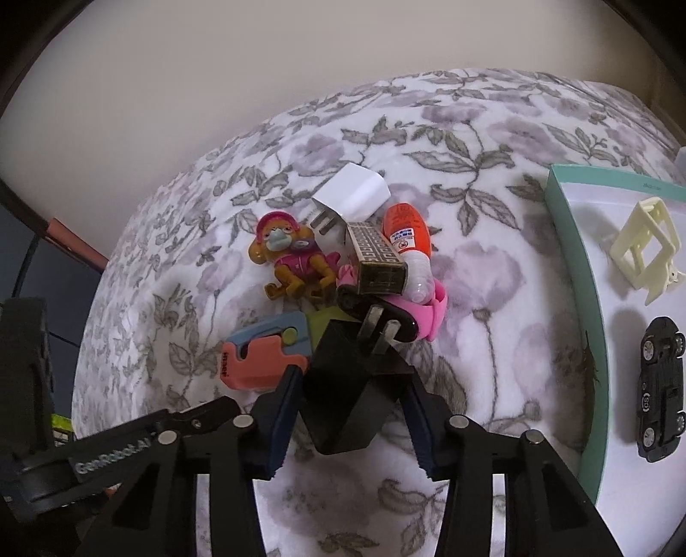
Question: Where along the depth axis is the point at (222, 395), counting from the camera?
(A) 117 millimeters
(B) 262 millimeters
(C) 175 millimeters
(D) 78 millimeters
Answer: C

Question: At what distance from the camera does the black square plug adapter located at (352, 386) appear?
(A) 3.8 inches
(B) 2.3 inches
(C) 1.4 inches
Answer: A

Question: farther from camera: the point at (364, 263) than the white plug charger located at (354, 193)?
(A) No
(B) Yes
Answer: A

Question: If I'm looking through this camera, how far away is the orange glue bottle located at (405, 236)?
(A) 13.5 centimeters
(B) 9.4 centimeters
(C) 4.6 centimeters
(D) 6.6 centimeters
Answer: A

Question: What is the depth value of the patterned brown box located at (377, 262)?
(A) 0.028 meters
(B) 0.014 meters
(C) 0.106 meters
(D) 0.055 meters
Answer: C

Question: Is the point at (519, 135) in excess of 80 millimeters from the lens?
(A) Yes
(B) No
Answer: A

